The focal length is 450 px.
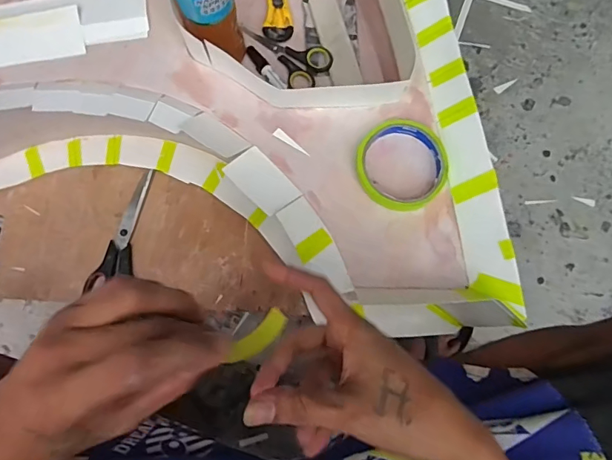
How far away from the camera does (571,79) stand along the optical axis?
0.89 metres

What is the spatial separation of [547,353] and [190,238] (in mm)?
417

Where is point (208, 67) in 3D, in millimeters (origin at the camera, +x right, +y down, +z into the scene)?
(-107, -179, 492)

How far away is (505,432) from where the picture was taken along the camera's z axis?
36.1 cm

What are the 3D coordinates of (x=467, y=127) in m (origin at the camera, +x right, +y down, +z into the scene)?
(0.161, -0.103, 0.449)

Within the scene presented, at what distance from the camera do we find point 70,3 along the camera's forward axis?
0.49m

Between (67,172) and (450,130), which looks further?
(67,172)

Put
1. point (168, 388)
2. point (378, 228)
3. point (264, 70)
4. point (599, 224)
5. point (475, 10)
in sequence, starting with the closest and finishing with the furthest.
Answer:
1. point (168, 388)
2. point (378, 228)
3. point (264, 70)
4. point (599, 224)
5. point (475, 10)

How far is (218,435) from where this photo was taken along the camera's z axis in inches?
29.98

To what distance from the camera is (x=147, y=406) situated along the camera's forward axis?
252 mm

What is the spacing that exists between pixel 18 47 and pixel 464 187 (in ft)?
1.66

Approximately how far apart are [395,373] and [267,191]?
234 millimetres

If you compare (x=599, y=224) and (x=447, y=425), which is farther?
(x=599, y=224)

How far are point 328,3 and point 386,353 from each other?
46.6 centimetres

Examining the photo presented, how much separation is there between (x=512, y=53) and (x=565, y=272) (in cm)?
44.3

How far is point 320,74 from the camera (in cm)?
56.6

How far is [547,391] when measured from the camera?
0.36 meters

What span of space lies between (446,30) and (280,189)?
24.2 cm

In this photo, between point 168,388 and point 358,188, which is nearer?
point 168,388

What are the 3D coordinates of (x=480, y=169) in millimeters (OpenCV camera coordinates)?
(170, -60, 442)

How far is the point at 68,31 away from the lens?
49.2 cm

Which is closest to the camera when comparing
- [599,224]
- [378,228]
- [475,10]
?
[378,228]

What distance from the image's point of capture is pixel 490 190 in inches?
17.10
